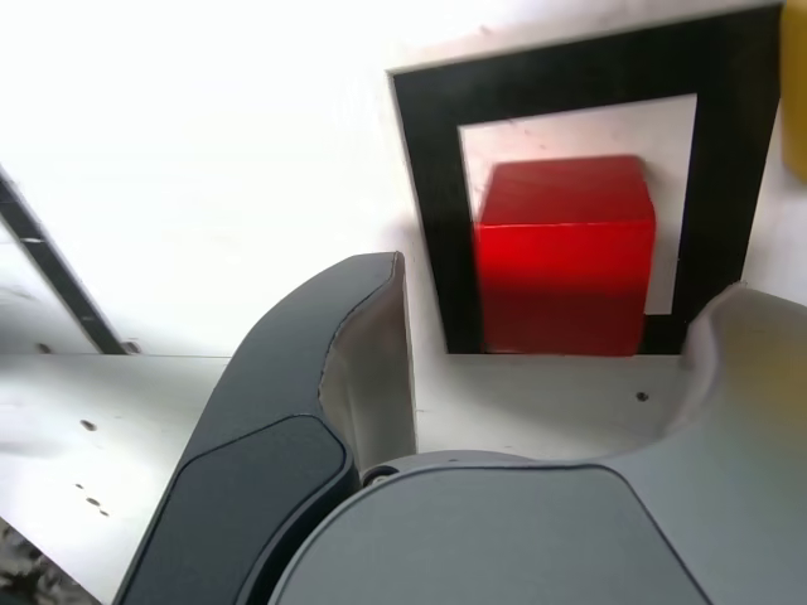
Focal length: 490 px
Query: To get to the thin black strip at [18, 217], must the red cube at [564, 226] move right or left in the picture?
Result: Left
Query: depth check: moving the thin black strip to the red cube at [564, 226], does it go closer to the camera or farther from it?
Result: Closer
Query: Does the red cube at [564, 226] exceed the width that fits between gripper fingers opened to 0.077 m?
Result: Nope
